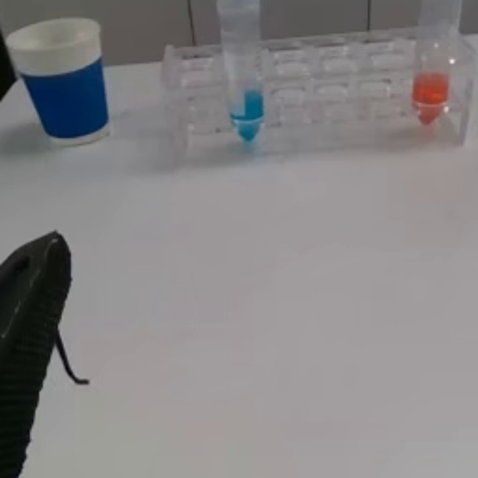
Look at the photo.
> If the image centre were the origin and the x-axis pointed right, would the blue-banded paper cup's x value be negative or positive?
negative
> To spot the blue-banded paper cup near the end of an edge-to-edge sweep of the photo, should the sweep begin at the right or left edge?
right
